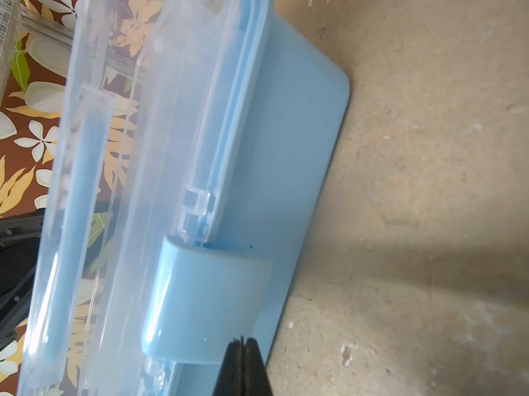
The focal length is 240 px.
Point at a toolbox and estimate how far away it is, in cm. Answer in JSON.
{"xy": [286, 170], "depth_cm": 13.3}
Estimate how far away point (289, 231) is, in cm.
14.6
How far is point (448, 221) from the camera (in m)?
0.094
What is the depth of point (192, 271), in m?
0.103
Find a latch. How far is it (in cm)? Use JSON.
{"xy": [204, 296], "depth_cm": 10.7}
